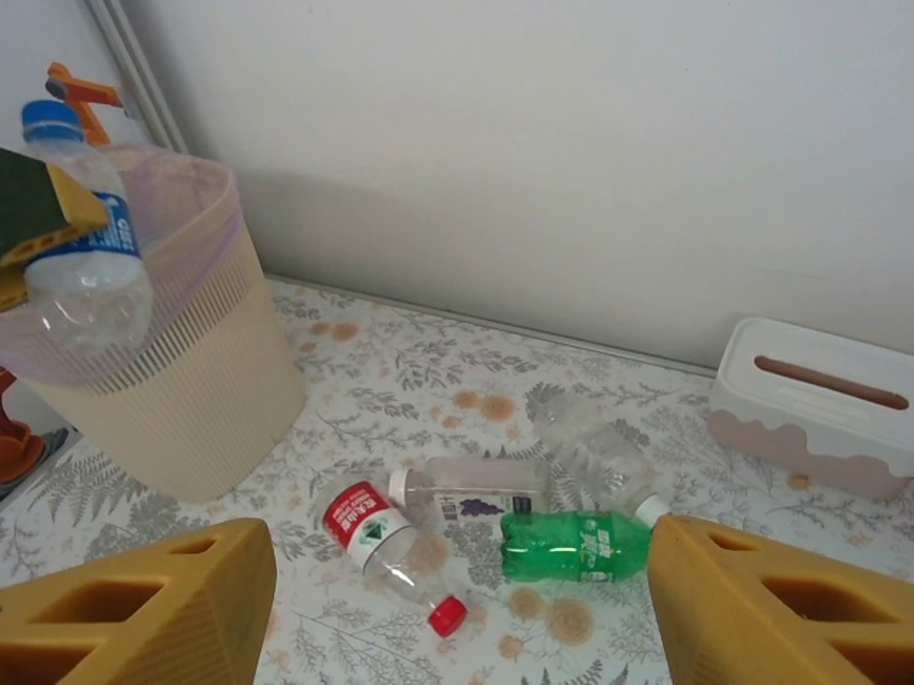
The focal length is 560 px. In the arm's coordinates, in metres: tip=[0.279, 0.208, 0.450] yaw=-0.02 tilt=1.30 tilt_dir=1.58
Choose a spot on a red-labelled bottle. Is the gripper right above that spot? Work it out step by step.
Red-labelled bottle: at (374, 533)
Spot straight below the gripper: below the image
Gap right in the image ≈ -0.118 m
Gap up in the image ≈ 0.214 m
Image right, in the arm's axes = (cos(yaw), sin(yaw)) = (cos(-0.02), sin(-0.02)) = (1.000, -0.020)
Image up, in the arm's axes = (-sin(yaw), cos(yaw)) = (0.020, 1.000)
Move = gap right × image right + gap up × image up = -0.118 × (1.000, -0.020) + 0.214 × (0.020, 1.000) = (-0.114, 0.216) m
Target = tip + move = (0.279, 0.208) + (-0.114, 0.216) = (0.165, 0.424) m
Distance to move = √((-0.114)² + 0.216²) = 0.244 m
Lined up (within 0.02 m)? 0.244 ≥ 0.02, so no
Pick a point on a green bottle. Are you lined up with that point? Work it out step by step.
Green bottle: at (579, 545)
Spot straight below the gripper: below the image
Gap right in the image ≈ 0.059 m
Gap up in the image ≈ 0.193 m
Image right, in the arm's axes = (cos(yaw), sin(yaw)) = (cos(-0.02), sin(-0.02)) = (1.000, -0.020)
Image up, in the arm's axes = (-sin(yaw), cos(yaw)) = (0.020, 1.000)
Move = gap right × image right + gap up × image up = 0.059 × (1.000, -0.020) + 0.193 × (0.020, 1.000) = (0.063, 0.192) m
Target = tip + move = (0.279, 0.208) + (0.063, 0.192) = (0.342, 0.400) m
Distance to move = √(0.063² + 0.192²) = 0.202 m
Lined up (within 0.02 m)? 0.202 ≥ 0.02, so no
